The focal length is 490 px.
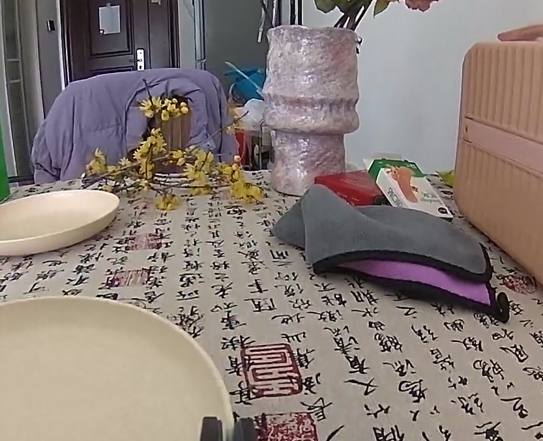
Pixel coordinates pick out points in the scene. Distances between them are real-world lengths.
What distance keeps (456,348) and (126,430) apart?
9.26 inches

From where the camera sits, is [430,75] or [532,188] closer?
[532,188]

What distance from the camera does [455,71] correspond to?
88.0 centimetres

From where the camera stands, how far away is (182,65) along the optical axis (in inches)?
180.49

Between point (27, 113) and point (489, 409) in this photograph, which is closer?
point (489, 409)

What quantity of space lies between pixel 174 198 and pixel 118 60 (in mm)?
4394

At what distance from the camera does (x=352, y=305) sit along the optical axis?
0.367 meters

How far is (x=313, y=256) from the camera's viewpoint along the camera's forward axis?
0.412 m

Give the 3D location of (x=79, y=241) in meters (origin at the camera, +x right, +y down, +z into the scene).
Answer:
(-0.197, 0.017, 0.474)

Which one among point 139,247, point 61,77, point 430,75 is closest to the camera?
point 139,247

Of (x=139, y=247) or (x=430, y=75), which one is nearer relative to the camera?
(x=139, y=247)

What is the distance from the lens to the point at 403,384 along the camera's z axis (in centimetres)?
27.3

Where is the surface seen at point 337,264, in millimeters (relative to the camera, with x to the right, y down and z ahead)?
(57, 37, 413)

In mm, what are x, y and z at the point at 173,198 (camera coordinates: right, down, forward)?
(-125, -30, 613)

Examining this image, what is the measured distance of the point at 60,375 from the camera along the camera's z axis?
190 millimetres

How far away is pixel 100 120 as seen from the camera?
1.228 m

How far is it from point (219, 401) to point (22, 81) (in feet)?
13.422

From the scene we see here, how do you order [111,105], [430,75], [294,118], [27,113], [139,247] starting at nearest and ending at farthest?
[139,247]
[294,118]
[430,75]
[111,105]
[27,113]

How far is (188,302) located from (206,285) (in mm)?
32

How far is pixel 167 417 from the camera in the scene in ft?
0.546

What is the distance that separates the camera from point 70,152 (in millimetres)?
1218

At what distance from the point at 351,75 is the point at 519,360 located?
43.4 cm

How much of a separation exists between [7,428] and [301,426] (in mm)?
148
